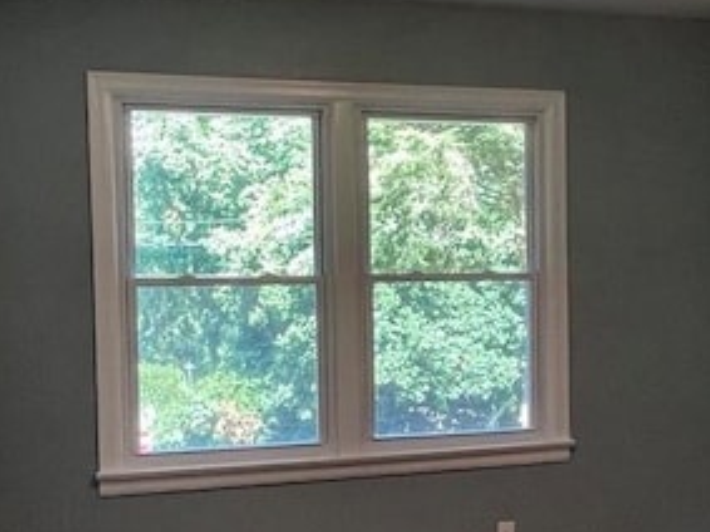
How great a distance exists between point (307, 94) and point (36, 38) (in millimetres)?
951

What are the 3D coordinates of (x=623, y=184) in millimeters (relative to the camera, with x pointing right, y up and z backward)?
(1122, 339, -4100)

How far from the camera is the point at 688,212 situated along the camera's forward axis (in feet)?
13.7

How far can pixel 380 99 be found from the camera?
12.7 feet

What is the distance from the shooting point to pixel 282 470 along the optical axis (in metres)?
3.74

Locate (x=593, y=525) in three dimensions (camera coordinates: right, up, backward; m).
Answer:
(1.00, -1.09, -4.04)

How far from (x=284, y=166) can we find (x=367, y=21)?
0.64 meters

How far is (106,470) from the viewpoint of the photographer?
3.62 metres

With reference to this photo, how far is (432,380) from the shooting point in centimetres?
395

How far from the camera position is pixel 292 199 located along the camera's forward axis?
12.6ft

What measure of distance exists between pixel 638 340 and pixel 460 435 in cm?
87

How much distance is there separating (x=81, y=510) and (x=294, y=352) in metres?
0.95

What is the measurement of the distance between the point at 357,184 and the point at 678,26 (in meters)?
1.56

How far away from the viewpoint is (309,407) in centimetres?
383

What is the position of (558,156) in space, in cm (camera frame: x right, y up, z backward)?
(83, 44, -404)

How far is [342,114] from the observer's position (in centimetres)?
384

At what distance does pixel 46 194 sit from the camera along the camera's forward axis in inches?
143

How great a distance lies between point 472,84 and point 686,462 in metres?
1.84
